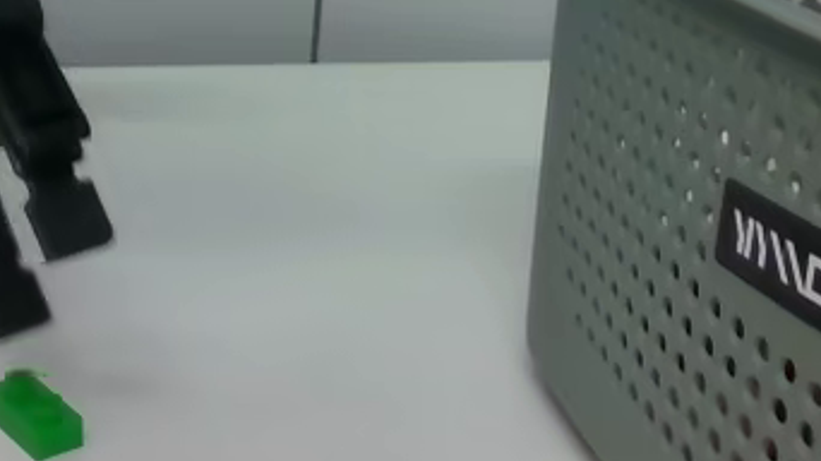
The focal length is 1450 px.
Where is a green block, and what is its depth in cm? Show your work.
Pixel: (34, 409)
Edges: (12, 440), (56, 393)
Size in pixels = sqrt((56 - 12)^2 + (440 - 393)^2) = 64 px
True size: about 2.0 cm
Depth = focal length * true size / size in pixels = 1450 * 2.0 / 64 = 45.3 cm
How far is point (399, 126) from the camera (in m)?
0.707
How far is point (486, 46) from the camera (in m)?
0.866
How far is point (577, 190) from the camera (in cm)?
43.8
